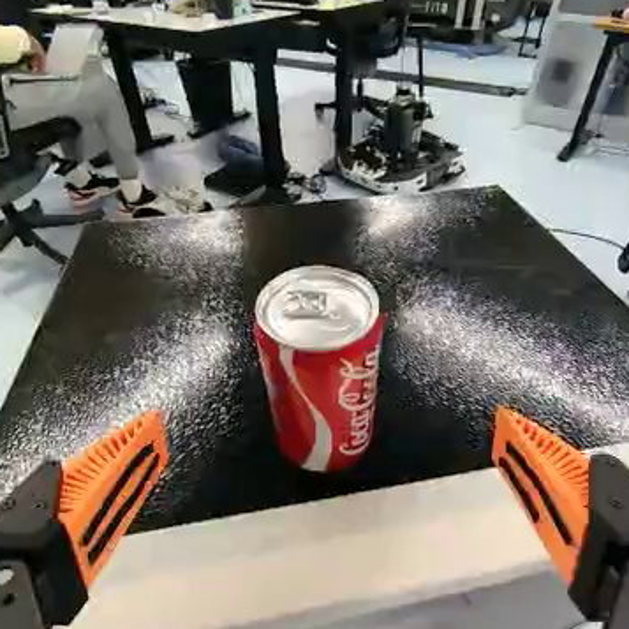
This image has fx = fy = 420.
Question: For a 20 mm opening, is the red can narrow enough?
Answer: No

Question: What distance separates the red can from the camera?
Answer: About 174 mm

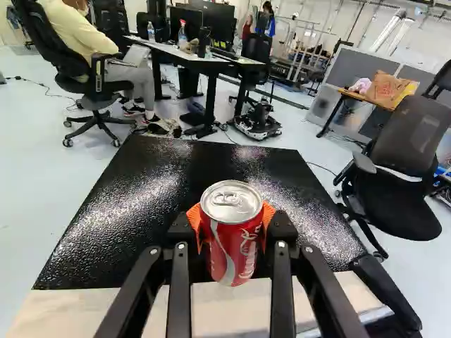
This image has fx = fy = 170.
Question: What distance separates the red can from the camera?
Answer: About 142 mm

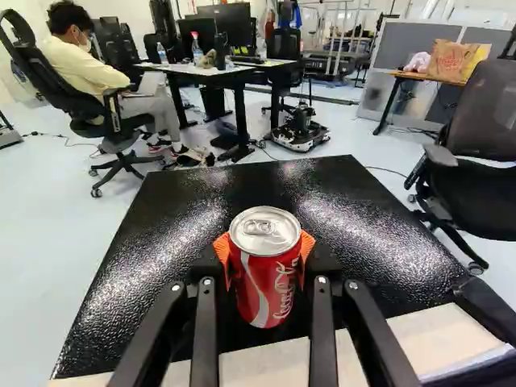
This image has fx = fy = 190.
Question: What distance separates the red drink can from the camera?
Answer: About 134 mm

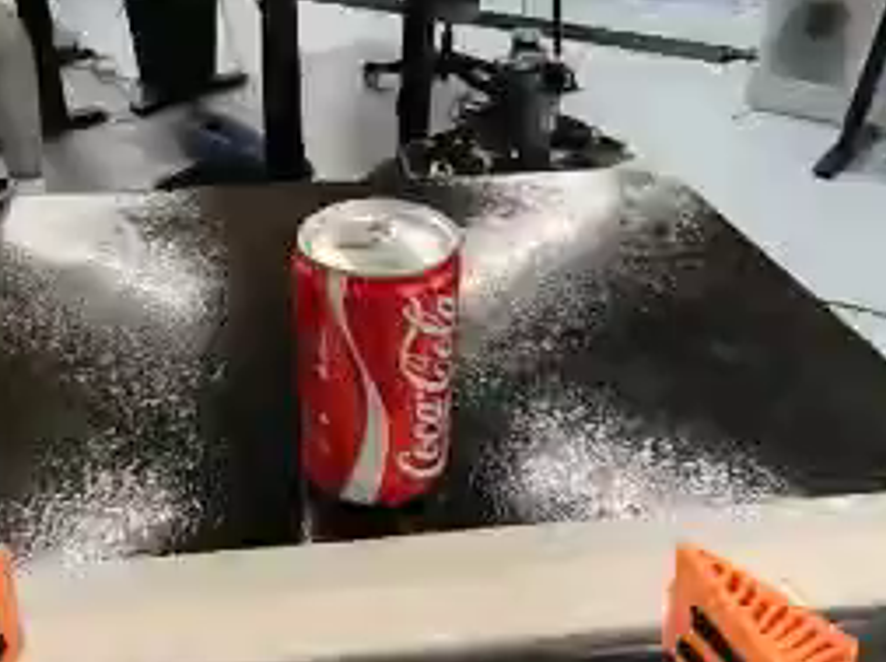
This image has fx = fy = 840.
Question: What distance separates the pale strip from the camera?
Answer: About 275 mm

